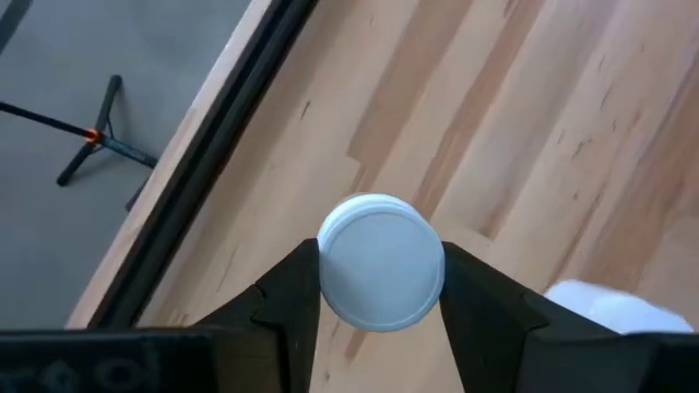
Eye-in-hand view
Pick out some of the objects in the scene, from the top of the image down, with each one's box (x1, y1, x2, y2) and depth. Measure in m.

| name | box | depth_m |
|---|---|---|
| black tripod stand | [0, 75, 157, 187] | 1.115 |
| white plastic object | [317, 193, 445, 332] | 0.096 |
| white plastic object | [545, 279, 692, 334] | 0.167 |

